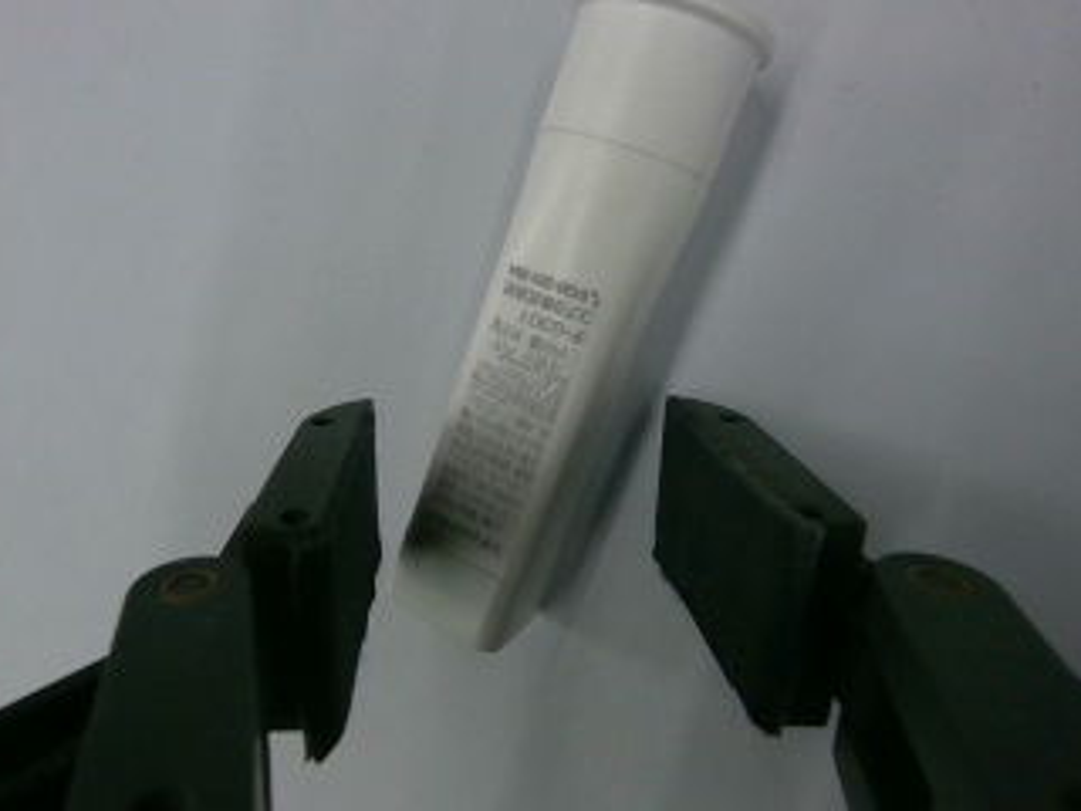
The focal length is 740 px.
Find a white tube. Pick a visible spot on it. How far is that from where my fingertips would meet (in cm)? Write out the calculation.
Where the fingertips would meet: at (524, 454), depth ~ 11.4 cm
White tube: at (663, 59), depth ~ 8.7 cm
Ahead = object depth - fingertip depth = 8.7 - 11.4 = -2.7 cm
Right of the fingertips ~ 1.4 cm
Down from the fingertips ~ -4.9 cm
Total distance = sqrt(ahead**2 + right**2 + down**2) = sqrt((-2.7)**2 + 1.4**2 + (-4.9)**2) = 5.8 cm
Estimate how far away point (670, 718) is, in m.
0.113
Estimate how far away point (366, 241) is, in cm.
13.4
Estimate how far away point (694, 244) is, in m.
0.108
